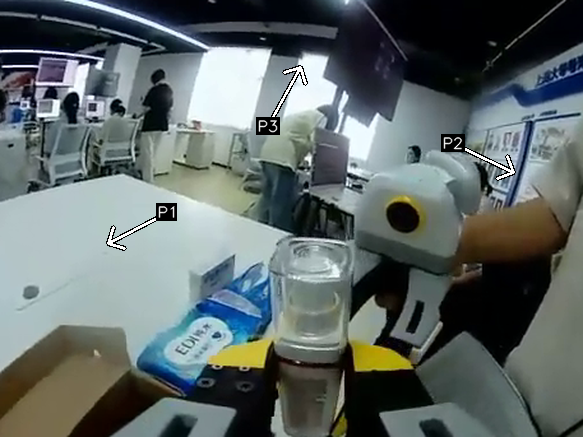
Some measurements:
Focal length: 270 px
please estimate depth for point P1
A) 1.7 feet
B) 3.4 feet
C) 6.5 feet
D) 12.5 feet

A) 1.7 feet

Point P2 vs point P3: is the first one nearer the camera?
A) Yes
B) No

A) Yes

